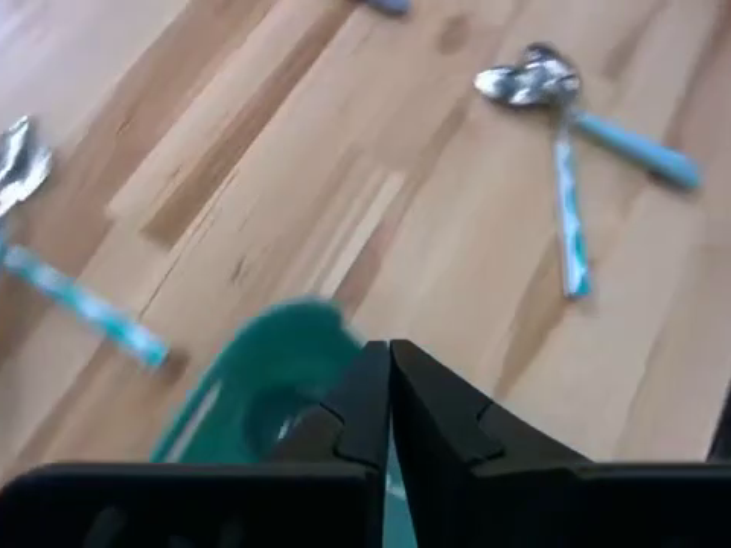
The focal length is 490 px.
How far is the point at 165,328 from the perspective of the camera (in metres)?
0.25

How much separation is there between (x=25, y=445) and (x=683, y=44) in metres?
0.51

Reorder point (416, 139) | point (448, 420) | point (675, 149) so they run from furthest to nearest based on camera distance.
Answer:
1. point (675, 149)
2. point (416, 139)
3. point (448, 420)

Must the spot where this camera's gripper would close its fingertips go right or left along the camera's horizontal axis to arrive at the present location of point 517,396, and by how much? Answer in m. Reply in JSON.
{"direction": "right", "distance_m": 0.078}

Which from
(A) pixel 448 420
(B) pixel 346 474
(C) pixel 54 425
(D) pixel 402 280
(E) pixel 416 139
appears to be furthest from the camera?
(E) pixel 416 139

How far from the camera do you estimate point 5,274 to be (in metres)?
0.25

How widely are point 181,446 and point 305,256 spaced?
11.8cm

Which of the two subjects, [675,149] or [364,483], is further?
[675,149]

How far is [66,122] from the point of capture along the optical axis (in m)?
0.28

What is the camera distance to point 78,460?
0.23 m

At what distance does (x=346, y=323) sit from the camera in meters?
0.27

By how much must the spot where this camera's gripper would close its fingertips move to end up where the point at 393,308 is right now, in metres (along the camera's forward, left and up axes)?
(0.170, -0.010, 0.001)

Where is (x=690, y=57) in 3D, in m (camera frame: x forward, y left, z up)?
(0.381, -0.246, 0.165)

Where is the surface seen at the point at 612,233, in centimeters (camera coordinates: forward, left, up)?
(32.1, -15.8, 2.6)

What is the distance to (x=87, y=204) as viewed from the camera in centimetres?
26.6

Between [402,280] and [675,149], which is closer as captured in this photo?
[402,280]

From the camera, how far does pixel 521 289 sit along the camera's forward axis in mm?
298

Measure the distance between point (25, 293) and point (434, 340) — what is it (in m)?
0.22

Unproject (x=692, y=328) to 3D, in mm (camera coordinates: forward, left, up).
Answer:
(311, -203, -34)

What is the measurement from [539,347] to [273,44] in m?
0.25

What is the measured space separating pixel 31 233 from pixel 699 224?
41.0 cm

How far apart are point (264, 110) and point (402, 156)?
9.0cm

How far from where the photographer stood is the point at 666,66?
37.4 centimetres

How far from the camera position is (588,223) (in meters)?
0.32

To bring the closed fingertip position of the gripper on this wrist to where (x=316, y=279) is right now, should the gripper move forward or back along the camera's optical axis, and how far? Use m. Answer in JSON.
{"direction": "forward", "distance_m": 0.167}

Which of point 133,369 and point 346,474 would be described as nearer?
point 346,474

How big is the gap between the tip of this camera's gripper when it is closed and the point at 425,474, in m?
0.04
